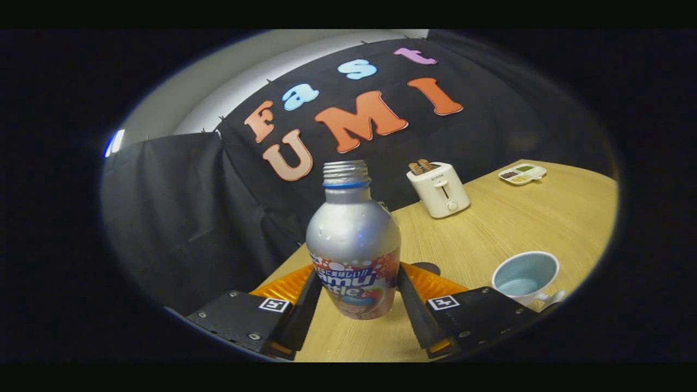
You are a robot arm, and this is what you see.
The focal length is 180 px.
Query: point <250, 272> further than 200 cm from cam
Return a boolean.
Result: false
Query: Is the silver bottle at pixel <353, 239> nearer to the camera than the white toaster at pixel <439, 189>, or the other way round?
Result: the silver bottle
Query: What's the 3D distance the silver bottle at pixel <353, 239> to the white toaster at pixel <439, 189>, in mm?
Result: ~423 mm
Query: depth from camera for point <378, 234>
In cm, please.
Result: ~10.0 cm
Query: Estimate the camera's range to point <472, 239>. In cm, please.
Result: ~31.0 cm
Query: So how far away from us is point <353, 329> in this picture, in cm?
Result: ~24.0 cm
